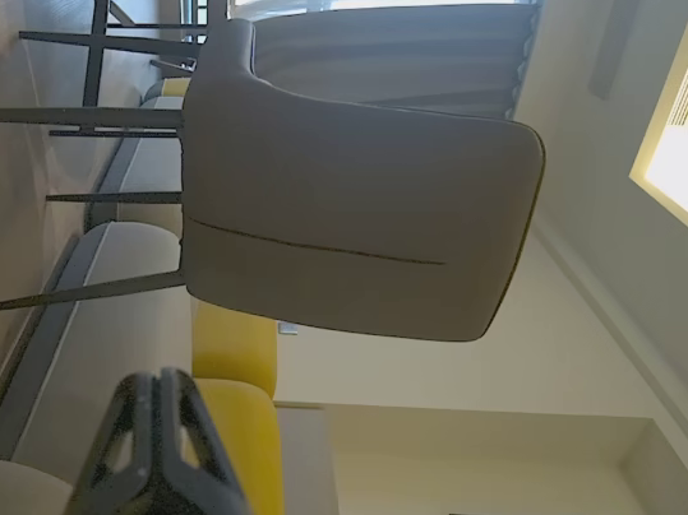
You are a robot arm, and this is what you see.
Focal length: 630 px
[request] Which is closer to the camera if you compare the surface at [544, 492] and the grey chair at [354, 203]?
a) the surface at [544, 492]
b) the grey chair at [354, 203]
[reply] b)
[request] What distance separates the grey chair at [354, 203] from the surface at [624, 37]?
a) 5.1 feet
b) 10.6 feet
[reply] b)
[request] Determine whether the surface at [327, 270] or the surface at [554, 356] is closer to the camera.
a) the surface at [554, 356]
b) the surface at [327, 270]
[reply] b)
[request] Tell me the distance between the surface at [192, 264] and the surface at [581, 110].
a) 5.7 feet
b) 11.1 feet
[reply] b)
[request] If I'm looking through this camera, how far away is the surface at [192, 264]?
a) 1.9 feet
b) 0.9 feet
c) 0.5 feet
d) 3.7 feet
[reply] d)
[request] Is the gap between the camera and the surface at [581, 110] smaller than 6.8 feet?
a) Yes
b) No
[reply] b)
